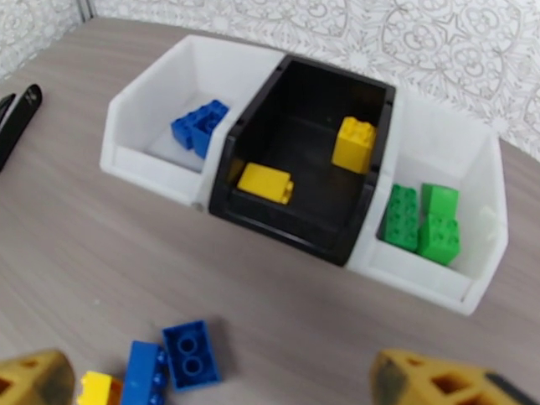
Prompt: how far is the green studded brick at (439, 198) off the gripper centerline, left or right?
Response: Right 19.9 cm

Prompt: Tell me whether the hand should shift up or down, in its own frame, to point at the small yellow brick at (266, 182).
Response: Down

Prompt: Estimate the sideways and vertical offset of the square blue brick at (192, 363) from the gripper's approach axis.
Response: Left 2.6 cm; down 12.1 cm

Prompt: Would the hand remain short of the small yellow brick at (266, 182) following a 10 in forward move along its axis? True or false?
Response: False

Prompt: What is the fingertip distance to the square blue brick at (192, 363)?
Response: 15.5 cm

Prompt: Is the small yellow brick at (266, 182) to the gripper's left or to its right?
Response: Right

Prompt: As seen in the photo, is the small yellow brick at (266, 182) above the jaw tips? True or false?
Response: True

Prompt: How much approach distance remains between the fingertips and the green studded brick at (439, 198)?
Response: 19.5 cm

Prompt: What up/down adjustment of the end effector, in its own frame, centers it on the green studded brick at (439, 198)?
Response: Down 4.2 cm

